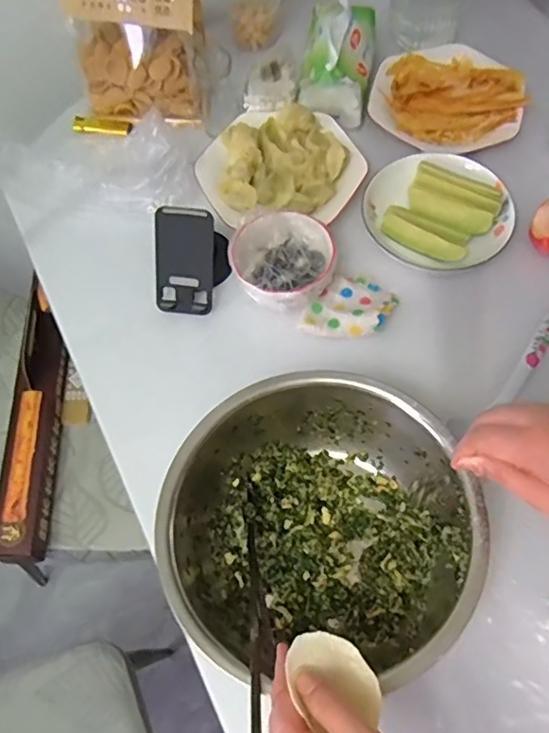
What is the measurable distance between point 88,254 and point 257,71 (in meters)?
0.319

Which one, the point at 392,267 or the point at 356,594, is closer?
the point at 356,594

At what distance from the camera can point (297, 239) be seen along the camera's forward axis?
2.222ft

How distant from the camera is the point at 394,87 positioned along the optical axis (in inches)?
32.30

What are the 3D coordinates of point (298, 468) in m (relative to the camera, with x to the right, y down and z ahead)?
(0.024, 0.104, 0.571)

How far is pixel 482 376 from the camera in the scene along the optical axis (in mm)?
625

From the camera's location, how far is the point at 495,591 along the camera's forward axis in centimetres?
52.1

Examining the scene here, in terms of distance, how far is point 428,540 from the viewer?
1.701 ft

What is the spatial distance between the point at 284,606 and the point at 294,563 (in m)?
0.040

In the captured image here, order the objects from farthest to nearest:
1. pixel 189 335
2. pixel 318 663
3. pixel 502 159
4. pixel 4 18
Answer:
pixel 4 18 > pixel 502 159 > pixel 189 335 > pixel 318 663

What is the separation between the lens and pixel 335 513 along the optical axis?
0.555 metres

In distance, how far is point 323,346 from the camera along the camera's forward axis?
64.4 cm

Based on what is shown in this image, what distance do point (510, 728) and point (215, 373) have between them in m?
0.439

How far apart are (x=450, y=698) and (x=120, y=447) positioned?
1.322 feet

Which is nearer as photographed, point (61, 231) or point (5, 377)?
point (61, 231)

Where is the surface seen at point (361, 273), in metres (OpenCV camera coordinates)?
(0.107, -0.112, 0.702)

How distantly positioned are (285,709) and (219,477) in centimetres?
25.0

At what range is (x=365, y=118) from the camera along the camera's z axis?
806mm

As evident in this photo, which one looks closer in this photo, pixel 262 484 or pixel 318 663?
pixel 318 663

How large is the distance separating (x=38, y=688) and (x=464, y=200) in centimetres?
85.0

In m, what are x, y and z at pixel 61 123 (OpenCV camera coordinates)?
(-0.317, -0.362, 0.892)

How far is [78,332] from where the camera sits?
0.672 meters

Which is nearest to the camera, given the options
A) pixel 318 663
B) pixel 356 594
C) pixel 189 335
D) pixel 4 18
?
pixel 318 663
